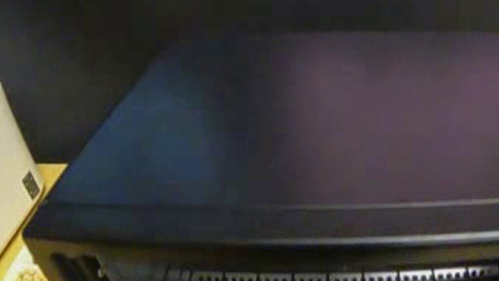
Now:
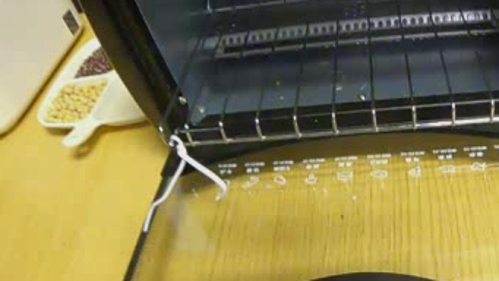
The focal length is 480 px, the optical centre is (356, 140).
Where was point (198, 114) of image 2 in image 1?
out of view
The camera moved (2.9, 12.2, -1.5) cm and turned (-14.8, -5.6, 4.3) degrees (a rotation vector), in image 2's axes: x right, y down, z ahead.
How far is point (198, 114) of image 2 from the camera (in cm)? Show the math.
In image 1: out of view, so can't triangulate
Depth by eye ≈ 31.6 cm
